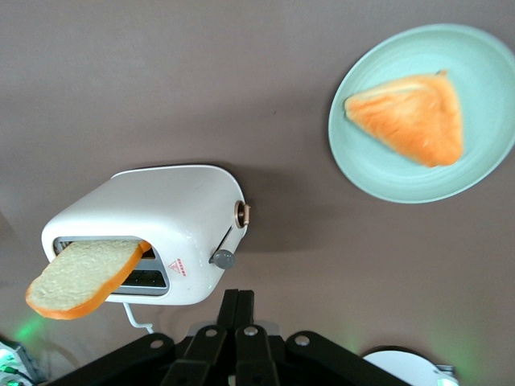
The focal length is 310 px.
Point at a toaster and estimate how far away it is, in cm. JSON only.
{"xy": [188, 209], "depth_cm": 34.8}
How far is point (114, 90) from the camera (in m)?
0.438
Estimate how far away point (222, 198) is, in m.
0.402
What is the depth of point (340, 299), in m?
0.512
